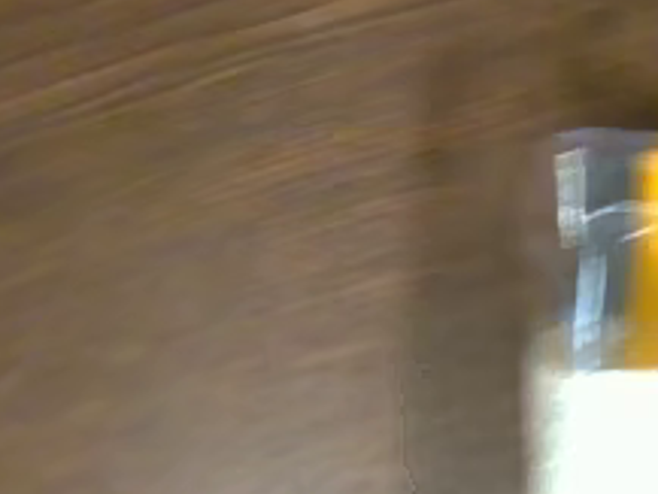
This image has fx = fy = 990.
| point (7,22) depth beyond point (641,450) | 0.04 m |
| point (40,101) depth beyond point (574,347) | 0.03 m |
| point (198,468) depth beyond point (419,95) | 0.03 m |
